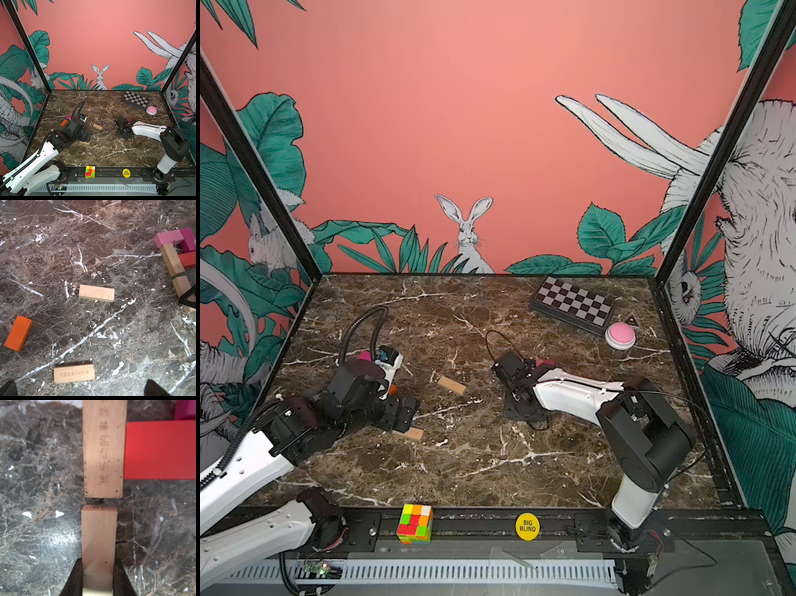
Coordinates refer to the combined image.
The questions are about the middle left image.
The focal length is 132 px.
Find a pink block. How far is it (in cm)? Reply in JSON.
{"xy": [167, 238], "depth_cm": 31.5}
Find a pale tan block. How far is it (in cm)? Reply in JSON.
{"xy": [96, 293], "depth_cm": 27.8}
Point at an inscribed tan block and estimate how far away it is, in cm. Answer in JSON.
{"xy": [74, 373], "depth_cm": 24.1}
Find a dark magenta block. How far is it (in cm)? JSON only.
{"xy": [189, 239], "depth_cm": 31.6}
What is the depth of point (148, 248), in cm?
32.5
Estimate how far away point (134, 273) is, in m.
0.307
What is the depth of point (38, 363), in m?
0.257
